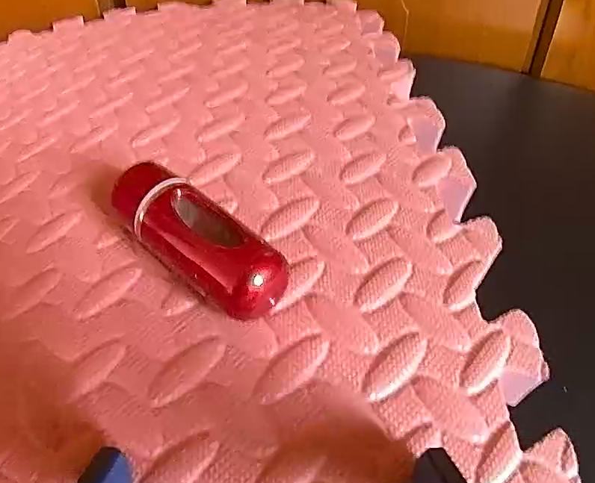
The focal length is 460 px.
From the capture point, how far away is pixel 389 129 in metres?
0.218

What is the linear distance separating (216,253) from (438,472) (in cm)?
8.5

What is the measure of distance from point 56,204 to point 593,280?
246mm

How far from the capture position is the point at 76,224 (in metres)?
0.170

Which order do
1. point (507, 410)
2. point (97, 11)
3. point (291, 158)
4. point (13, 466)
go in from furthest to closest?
1. point (97, 11)
2. point (291, 158)
3. point (507, 410)
4. point (13, 466)

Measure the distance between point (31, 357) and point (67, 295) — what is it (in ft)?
0.086

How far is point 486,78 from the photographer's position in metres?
0.321

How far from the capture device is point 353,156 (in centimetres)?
20.1

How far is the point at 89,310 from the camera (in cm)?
14.3

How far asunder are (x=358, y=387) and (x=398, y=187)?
9.2cm

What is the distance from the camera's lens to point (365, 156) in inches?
7.94

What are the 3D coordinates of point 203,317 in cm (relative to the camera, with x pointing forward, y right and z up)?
(14.3, -3.0, -2.4)

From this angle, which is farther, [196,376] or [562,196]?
[562,196]

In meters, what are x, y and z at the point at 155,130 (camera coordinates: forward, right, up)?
(0.211, -0.067, 0.056)

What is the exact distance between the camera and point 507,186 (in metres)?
0.218

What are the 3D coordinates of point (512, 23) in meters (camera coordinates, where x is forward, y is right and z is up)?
(0.361, 0.198, 0.211)

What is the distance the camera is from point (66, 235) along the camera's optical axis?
0.166 m

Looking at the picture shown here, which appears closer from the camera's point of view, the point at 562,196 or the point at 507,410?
the point at 507,410

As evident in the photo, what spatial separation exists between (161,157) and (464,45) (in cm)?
32.0

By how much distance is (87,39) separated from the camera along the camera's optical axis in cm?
29.5

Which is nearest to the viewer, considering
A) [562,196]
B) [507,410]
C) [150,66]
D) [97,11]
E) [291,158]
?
[507,410]

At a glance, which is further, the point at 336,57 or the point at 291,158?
the point at 336,57

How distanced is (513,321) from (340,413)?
2.84 inches
